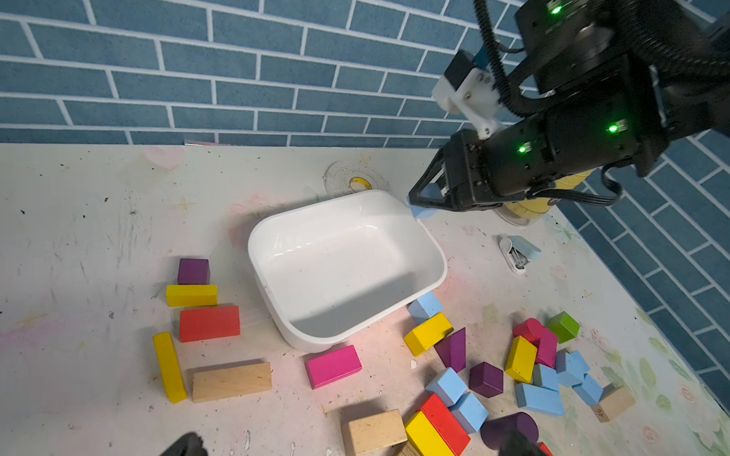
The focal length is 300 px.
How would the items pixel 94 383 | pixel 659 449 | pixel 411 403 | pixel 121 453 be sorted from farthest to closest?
pixel 659 449 → pixel 411 403 → pixel 94 383 → pixel 121 453

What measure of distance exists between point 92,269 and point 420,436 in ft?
1.306

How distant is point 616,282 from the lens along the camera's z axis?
64.9 centimetres

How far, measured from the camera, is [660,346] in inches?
22.59

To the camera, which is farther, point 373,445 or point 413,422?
point 413,422

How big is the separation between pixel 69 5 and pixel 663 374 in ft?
3.206

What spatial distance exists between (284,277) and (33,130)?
15.05 inches

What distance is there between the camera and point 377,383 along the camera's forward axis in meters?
0.343

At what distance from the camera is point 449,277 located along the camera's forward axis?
48.7 centimetres

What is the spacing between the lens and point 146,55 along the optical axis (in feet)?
1.285

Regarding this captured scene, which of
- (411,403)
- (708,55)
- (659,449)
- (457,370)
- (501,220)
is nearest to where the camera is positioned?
(708,55)

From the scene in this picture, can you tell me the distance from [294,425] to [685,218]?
0.784 m

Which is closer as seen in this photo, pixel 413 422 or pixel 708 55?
pixel 708 55

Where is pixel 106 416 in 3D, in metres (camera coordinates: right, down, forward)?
(-0.233, 0.158, 0.243)

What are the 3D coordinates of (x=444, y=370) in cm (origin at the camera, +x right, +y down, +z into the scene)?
(9.8, 16.7, 36.1)

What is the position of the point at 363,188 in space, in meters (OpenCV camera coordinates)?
(-0.004, -0.061, 0.541)

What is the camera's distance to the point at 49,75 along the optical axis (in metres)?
0.364

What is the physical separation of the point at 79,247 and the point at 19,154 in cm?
16.0

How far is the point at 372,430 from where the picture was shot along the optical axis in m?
0.287

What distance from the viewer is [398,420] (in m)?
0.301

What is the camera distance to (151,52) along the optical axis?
391 mm

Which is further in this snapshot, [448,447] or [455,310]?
[455,310]

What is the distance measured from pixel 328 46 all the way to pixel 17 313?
0.478 m
